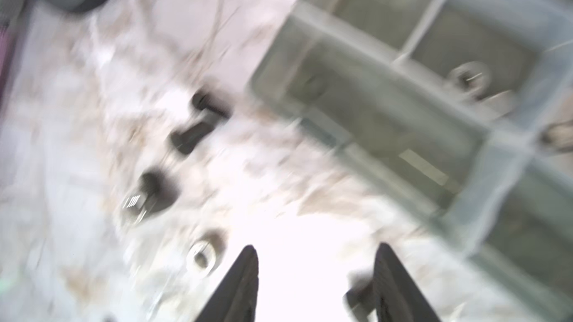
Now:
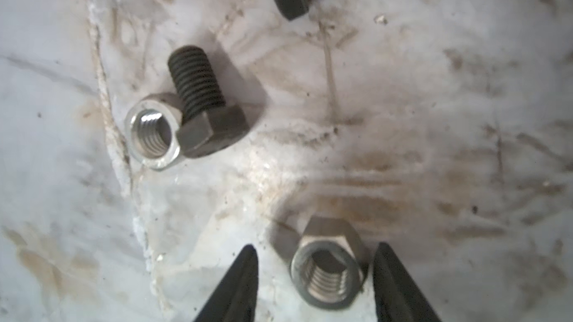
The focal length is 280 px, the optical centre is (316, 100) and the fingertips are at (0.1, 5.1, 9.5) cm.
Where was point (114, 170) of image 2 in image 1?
[116, 229]
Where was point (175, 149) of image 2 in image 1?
[143, 212]
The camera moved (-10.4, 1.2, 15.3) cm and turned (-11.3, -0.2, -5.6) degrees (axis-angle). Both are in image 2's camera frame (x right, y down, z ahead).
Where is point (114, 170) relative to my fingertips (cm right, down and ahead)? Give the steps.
Same point in image 1: (116, 229)
Lens distortion: small, but non-square pixels can throw off triangulation
Estimated depth ~ 12.0 cm
Right of the camera ~ -8.7 cm
Down from the camera ~ 2.8 cm
Offset = (right, down, depth) - fingertips = (-8.7, 2.8, 12.0) - (0.1, 5.1, 9.5) = (-8.8, -2.3, 2.5) cm
If I closed now, would that point be between the fingertips? no
